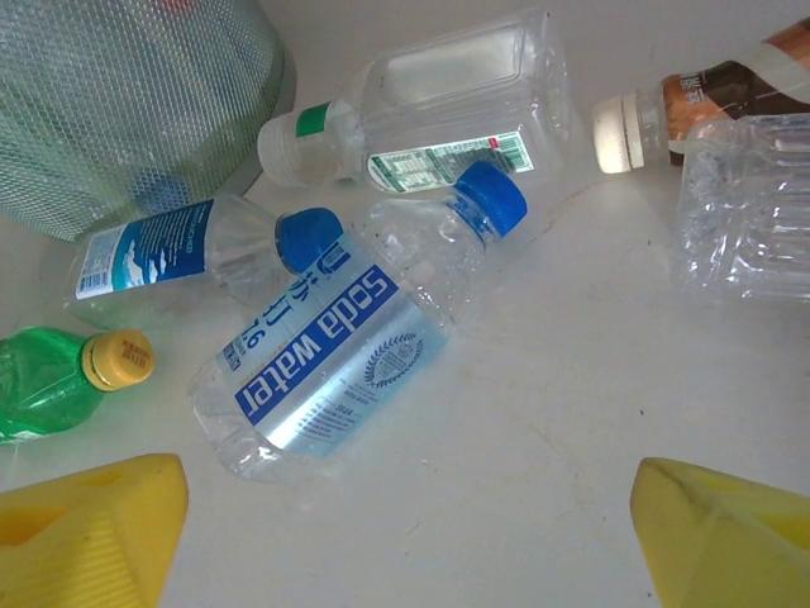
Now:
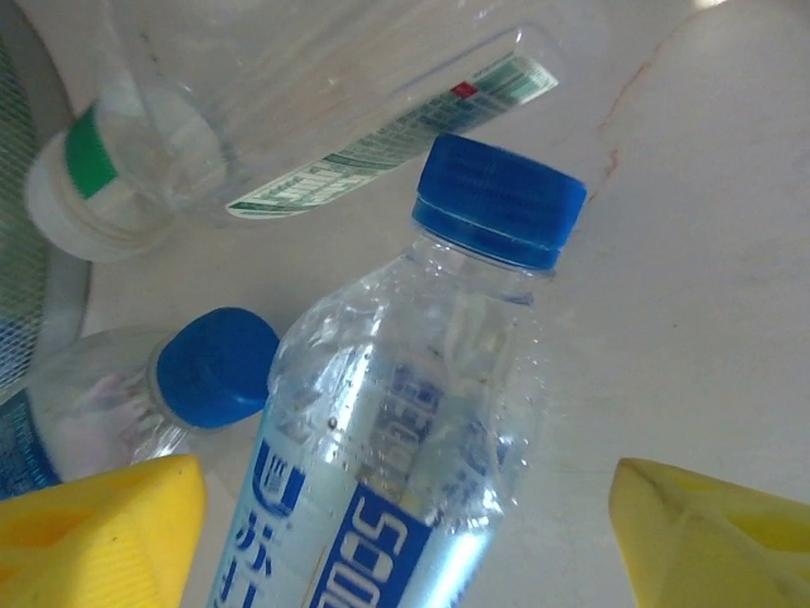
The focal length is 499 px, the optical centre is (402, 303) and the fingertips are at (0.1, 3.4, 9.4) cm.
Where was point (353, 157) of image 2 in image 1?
[436, 158]
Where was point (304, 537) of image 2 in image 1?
[333, 284]
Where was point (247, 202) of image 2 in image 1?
[380, 159]
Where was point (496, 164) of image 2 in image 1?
[496, 174]
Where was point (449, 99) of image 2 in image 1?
[486, 145]
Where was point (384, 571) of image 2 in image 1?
[365, 304]
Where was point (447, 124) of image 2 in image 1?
[482, 161]
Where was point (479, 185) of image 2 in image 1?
[487, 178]
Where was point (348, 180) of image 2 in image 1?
[427, 175]
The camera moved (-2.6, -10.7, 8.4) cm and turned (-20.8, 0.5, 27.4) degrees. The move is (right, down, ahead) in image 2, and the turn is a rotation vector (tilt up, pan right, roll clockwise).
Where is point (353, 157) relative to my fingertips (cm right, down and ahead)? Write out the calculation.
Same point in image 1: (436, 158)
Lens distortion: small
Corrected for the turn = (436, 158) rotated by (20.8, -0.5, -27.4) degrees = (305, -63)
Parallax in y = -63 - 157 = -220 px
Pixels from centre = -63 - 303 = -366 px
Depth = (focal length × move down - pixels from centre × move ahead) / parallax = (499 × (-10.7) - (-366) × 8.4) / (-220) = (-5339.3 - (-3074.4)) / (-220) = -2264.9 / (-220) = 10.3 cm
Right of the camera = (x - centre x) × depth / focal length = (353 - 402) × 10.3 / 499 = -1.0 cm
Down from the camera = (y - centre y) × depth / focal length = (157 - 303) × 10.3 / 499 = -3.0 cm
Offset = (right, down, depth) - fingertips = (-1.0, -3.0, 10.3) - (0.1, 3.4, 9.4) = (-1.1, -6.4, 0.9) cm
Would closing now pinch that exact spot? no
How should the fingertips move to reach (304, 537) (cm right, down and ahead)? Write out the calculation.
Same point in image 1: (333, 284)
Lens distortion: small
Corrected for the turn = (333, 284) rotated by (20.8, -0.5, -27.4) degrees = (278, 138)
Parallax in y = 138 - 537 = -399 px
Pixels from centre = 138 - 303 = -165 px
Depth = (focal length × move down - pixels from centre × move ahead) / parallax = (499 × (-10.7) - (-165) × 8.4) / (-399) = (-5339.3 - (-1386)) / (-399) = -3953.3 / (-399) = 9.9 cm
Right of the camera = (x - centre x) × depth / focal length = (304 - 402) × 9.9 / 499 = -1.9 cm
Down from the camera = (y - centre y) × depth / focal length = (537 - 303) × 9.9 / 499 = 4.6 cm
Offset = (right, down, depth) - fingertips = (-1.9, 4.6, 9.9) - (0.1, 3.4, 9.4) = (-2.0, 1.2, 0.5) cm
Would closing now pinch that exact spot? maybe
